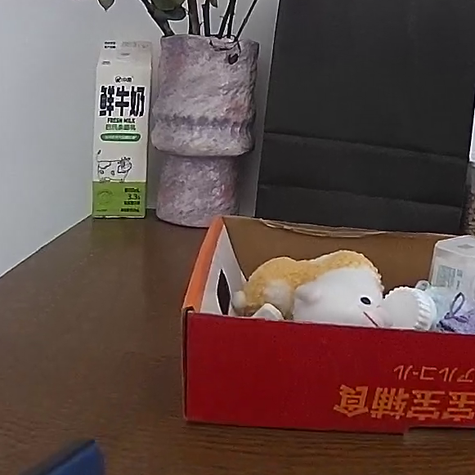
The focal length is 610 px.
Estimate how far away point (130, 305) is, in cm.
50.9
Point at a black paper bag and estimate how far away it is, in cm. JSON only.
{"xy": [374, 68], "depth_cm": 68.9}
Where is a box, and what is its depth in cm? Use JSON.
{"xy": [247, 371], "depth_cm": 33.1}
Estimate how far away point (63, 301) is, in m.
0.500
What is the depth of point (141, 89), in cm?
72.5
